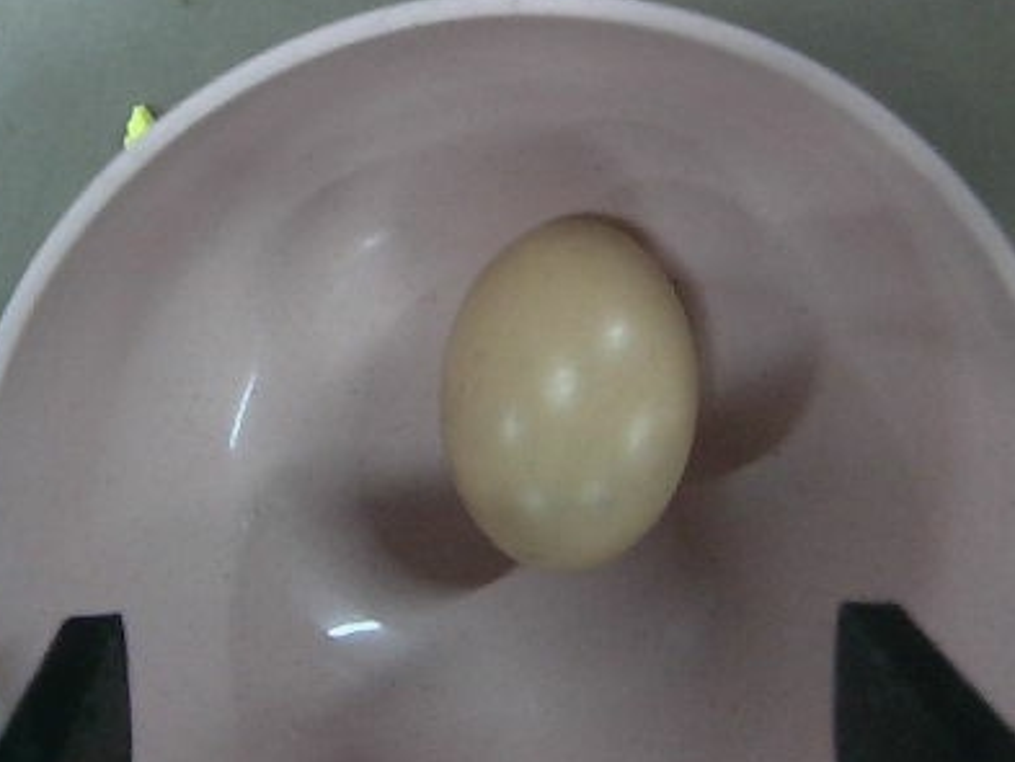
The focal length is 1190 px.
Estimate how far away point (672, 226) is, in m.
0.204
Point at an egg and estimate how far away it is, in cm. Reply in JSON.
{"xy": [572, 342], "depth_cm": 18.8}
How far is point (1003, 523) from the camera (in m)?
0.171
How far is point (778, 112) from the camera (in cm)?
16.7
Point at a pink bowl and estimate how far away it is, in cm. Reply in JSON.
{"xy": [205, 455], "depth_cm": 21.0}
